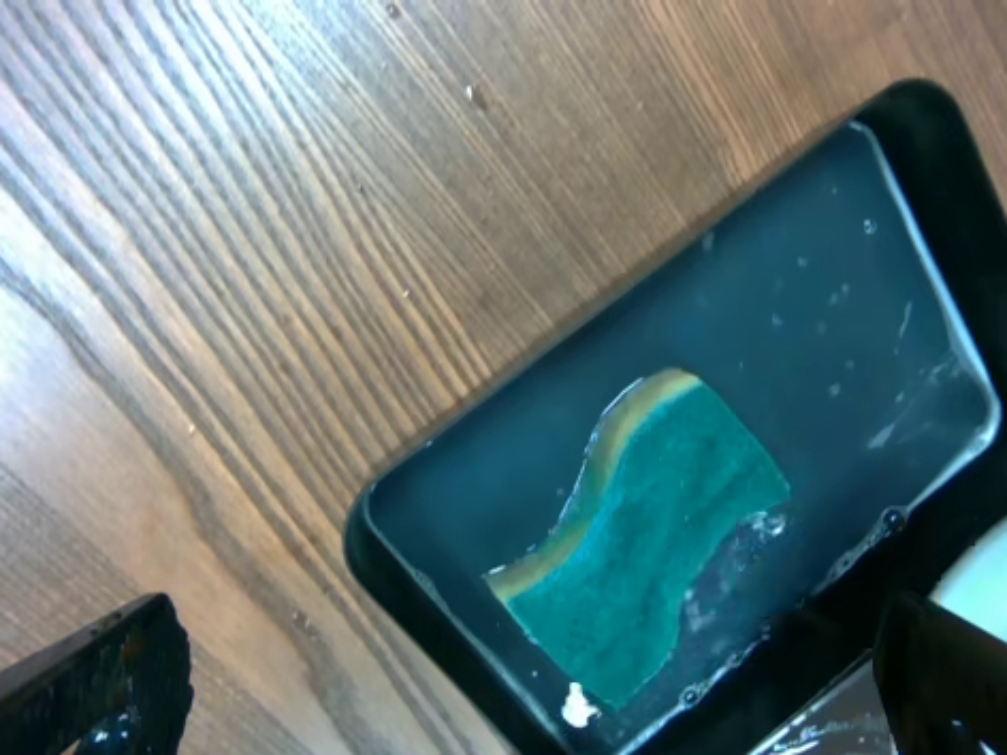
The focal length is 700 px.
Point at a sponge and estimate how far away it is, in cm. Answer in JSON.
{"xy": [681, 476], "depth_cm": 26.1}
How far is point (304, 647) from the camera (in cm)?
26.5
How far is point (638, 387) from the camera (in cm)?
27.9
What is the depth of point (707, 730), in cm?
30.9
